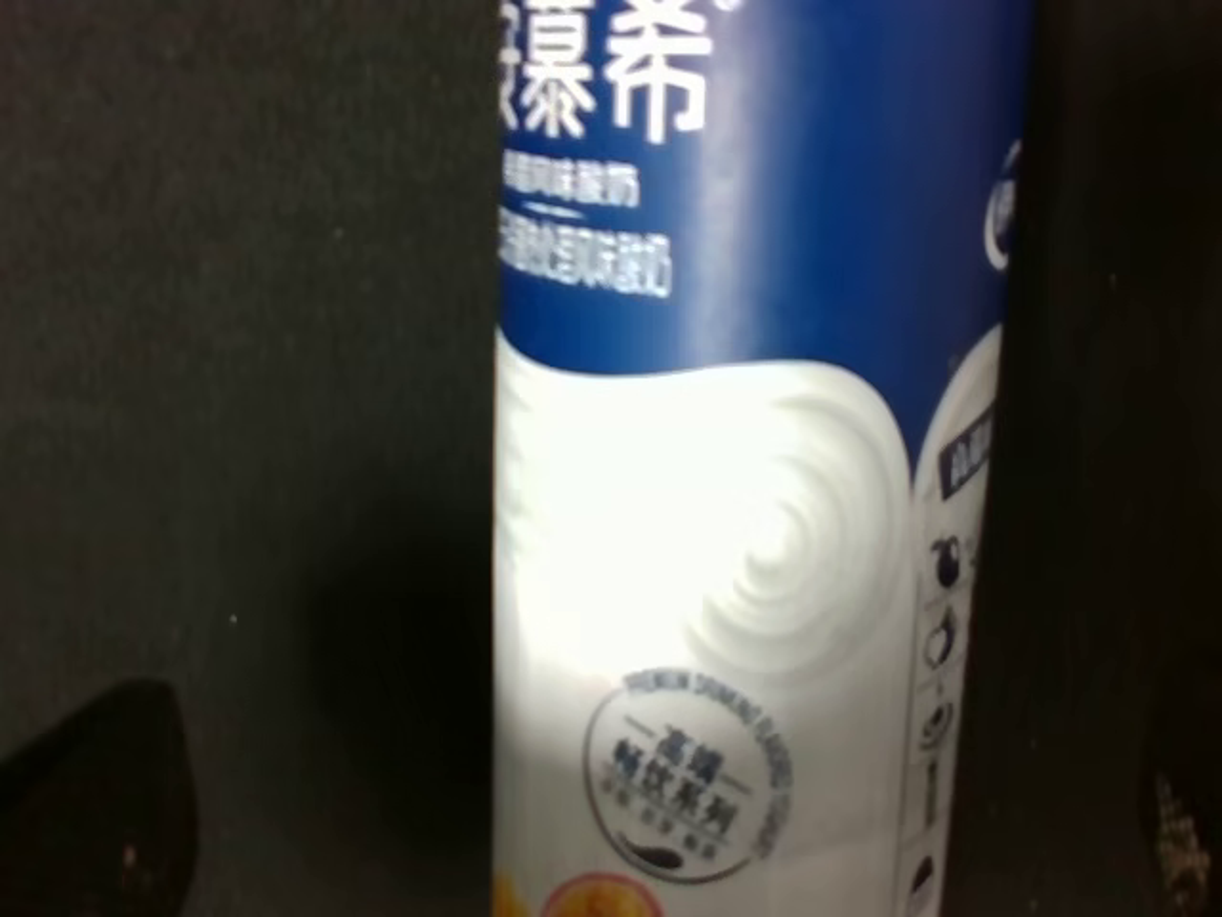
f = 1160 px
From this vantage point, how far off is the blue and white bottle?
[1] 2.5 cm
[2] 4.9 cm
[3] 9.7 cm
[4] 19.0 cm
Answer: 3
